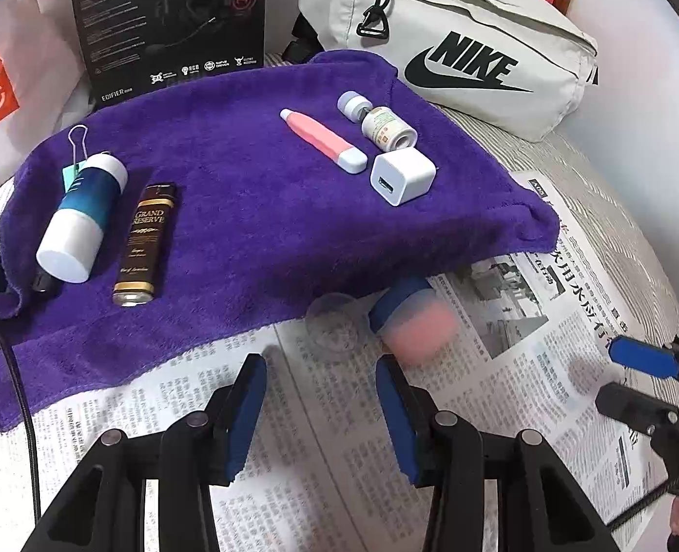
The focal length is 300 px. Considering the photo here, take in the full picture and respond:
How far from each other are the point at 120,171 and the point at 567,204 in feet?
1.258

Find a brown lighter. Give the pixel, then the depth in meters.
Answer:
(145, 240), 0.131 meters

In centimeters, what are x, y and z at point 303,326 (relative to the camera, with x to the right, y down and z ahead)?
(-1.6, 2.4, 13.6)

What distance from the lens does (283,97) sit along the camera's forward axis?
0.737 ft

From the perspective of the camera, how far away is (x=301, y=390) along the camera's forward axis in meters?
0.121

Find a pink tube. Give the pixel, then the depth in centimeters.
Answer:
(323,141), 18.9 centimeters

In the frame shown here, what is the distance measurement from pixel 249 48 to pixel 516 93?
303mm

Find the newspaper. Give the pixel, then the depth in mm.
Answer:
(335,474), 103 mm

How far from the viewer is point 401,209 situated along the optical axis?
0.178 meters

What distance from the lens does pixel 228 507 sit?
8.8 centimetres

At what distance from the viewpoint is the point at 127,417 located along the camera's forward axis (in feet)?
0.327

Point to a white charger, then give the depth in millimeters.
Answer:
(403, 176), 159 millimeters

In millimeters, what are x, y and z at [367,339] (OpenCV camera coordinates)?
(13, 30, 138)

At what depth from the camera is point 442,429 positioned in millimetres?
72

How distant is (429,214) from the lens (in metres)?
0.180

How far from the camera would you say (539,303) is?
0.164 m

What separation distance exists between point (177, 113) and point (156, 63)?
0.122 meters

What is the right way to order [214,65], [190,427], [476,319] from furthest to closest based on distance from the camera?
[214,65] > [476,319] > [190,427]

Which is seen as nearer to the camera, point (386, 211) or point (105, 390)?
point (105, 390)

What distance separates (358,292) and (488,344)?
7.8cm

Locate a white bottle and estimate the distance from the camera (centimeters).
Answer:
(80, 220), 10.9 centimeters

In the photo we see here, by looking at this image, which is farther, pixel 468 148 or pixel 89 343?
pixel 468 148
